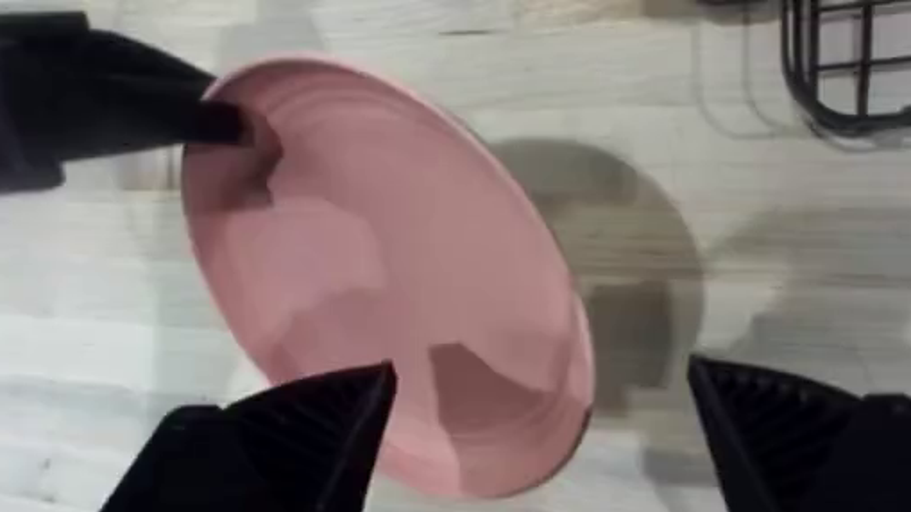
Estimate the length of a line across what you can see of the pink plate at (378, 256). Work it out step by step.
Actual size ≈ 15.4 cm
Edges: (237, 149), (582, 428)
Size in pixels = √((582 - 237)² + (428 - 149)²) = 444 px
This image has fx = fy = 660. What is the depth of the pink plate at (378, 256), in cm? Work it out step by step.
Depth = focal length · actual size / size in pixels = 660 · 15.4 / 444 = 22.9 cm
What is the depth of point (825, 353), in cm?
32.9
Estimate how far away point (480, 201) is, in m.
0.20
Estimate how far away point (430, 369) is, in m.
0.25
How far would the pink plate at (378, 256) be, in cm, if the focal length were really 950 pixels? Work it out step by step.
Depth = focal length · actual size / size in pixels = 950 · 15.4 / 444 = 33.0 cm
